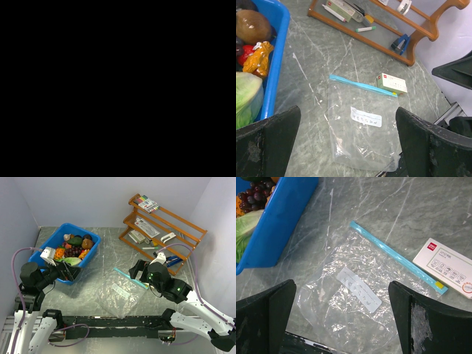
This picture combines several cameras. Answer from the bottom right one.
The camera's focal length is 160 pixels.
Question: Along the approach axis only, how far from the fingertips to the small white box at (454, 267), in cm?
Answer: Approx. 9.2 cm.

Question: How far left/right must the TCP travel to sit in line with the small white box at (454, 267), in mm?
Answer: 190 mm right.

